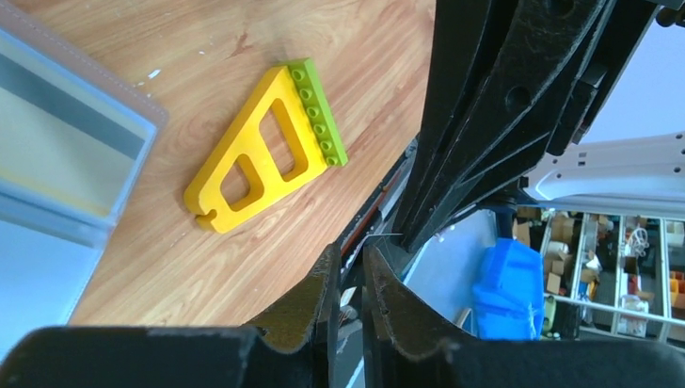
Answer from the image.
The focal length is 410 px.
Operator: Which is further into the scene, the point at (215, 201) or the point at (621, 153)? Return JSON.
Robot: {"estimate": "point at (621, 153)"}
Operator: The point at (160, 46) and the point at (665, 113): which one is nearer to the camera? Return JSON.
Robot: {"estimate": "point at (160, 46)"}
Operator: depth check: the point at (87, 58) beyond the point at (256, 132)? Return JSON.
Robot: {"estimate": false}
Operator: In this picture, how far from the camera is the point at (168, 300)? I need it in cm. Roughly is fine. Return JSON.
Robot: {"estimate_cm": 26}
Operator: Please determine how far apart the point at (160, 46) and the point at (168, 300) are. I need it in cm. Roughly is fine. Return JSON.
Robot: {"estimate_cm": 16}
